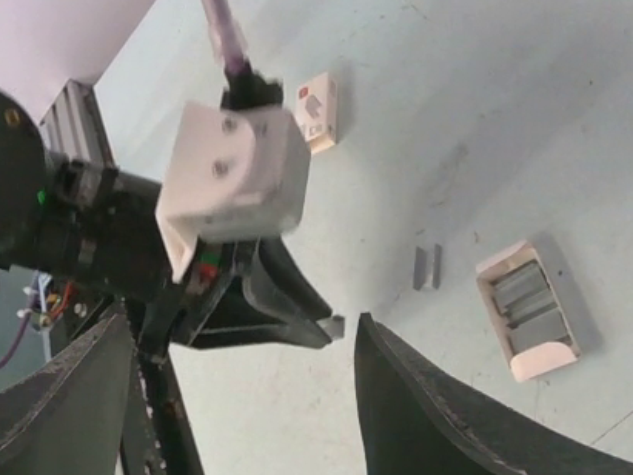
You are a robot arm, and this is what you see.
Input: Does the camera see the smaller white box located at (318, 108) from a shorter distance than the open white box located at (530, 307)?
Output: Nope.
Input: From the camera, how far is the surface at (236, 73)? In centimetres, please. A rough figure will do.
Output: Approximately 25 centimetres.
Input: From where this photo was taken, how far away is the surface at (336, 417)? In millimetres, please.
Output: Approximately 392 millimetres.
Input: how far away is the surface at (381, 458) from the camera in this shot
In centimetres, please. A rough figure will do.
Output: Approximately 12 centimetres.
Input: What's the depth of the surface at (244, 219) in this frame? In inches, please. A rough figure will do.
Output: Approximately 9 inches.
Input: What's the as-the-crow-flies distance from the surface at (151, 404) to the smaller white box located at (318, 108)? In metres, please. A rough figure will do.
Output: Approximately 0.26 metres.
